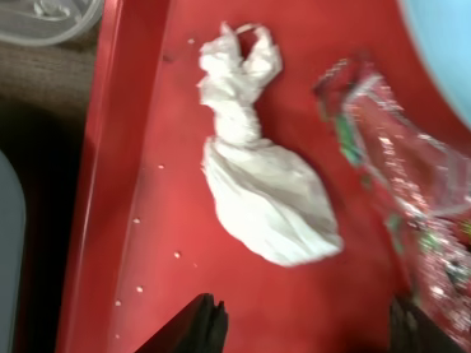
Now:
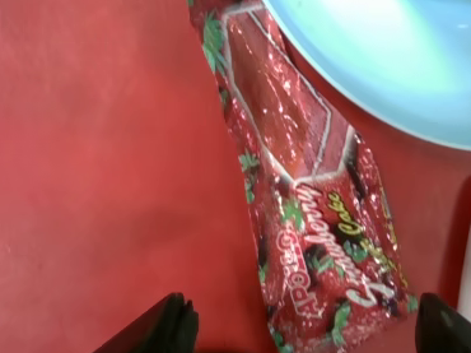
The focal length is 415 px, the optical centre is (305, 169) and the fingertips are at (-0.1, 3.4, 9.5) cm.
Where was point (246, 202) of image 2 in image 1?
[389, 231]
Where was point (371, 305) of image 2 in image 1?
out of view
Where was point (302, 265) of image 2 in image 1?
[446, 280]
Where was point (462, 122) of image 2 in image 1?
out of view
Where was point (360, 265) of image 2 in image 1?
out of view
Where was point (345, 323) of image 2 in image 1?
out of view
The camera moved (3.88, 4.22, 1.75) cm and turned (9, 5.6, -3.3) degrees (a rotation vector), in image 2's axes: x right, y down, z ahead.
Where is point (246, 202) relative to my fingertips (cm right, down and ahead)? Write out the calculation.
Match in image 1: (389, 231)
Lens distortion: small
With the camera's turn undone = (389, 231) rotated by (-9, -5.6, 3.3) degrees = (344, 302)
Disparity in y = 302 − 202 = 100 px
Pixels from centre = 302 − 169 = 133 px
Depth = (focal length × move down − pixels from centre × move ahead) ÷ disparity = (415 × 4.22 − 133 × 1.75) ÷ 100 = (1751.3 − 232.75) ÷ 100 = 1518.55 ÷ 100 = 15.2 cm
Right of the camera = (x − centre x) × depth ÷ focal length = (246 − 305) × 15.2 ÷ 415 = -2.2 cm
Down from the camera = (y − centre y) × depth ÷ focal length = (202 − 169) × 15.2 ÷ 415 = 1.2 cm
Offset = (right, down, depth) − fingertips = (-2.2, 1.2, 15.2) − (-0.1, 3.4, 9.5) = (-2.1, -2.2, 5.7) cm
Is that point where the fingertips would close? no
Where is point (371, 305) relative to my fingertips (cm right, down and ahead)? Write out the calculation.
Match in image 1: out of view, so can't triangulate
Estimated depth ≈ 15.2 cm
Right of the camera = (x − centre x) × depth ÷ focal length = (371 − 305) × 15.2 ÷ 415 = 2.4 cm
Down from the camera = (y − centre y) × depth ÷ focal length = (305 − 169) × 15.2 ÷ 415 = 5.0 cm
Offset = (right, down, depth) − fingertips = (2.4, 5.0, 15.2) − (-0.1, 3.4, 9.5) = (2.5, 1.6, 5.7) cm
Is that point where the fingertips would close? no
